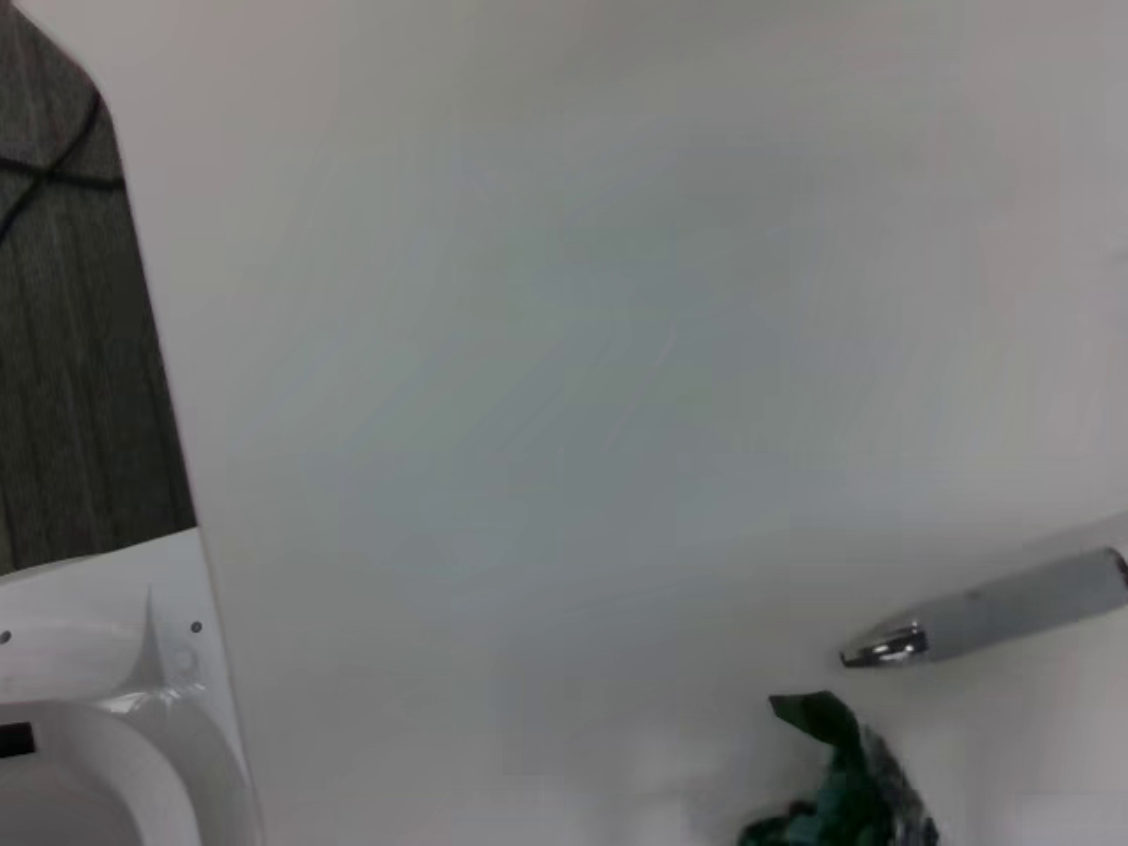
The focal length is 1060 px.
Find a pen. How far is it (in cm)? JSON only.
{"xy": [989, 610], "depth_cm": 20.4}
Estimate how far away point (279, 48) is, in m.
0.25
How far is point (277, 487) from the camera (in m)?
0.23
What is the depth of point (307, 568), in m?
0.23
